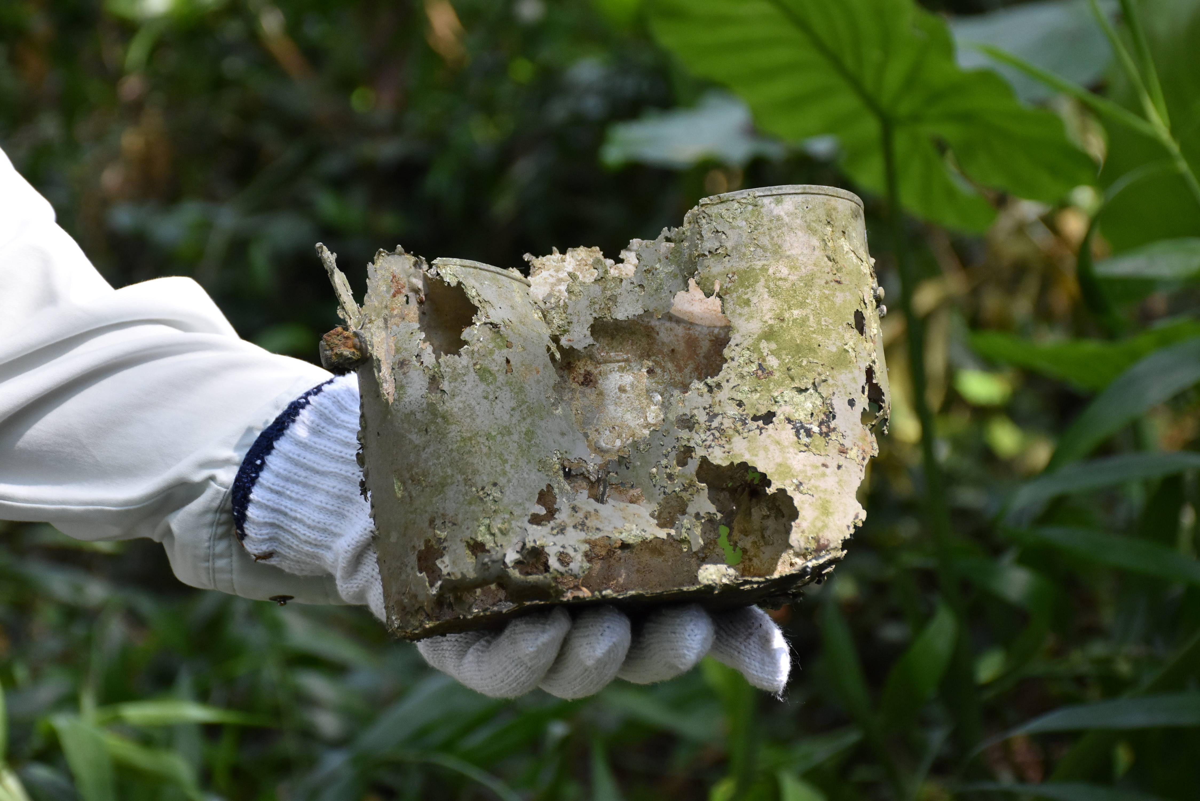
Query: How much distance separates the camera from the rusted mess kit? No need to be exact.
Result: I'd say 16 inches.
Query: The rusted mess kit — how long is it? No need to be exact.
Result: About 6 inches.
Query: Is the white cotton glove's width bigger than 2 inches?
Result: Yes.
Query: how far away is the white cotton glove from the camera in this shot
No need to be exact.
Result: It's about 16 inches away.
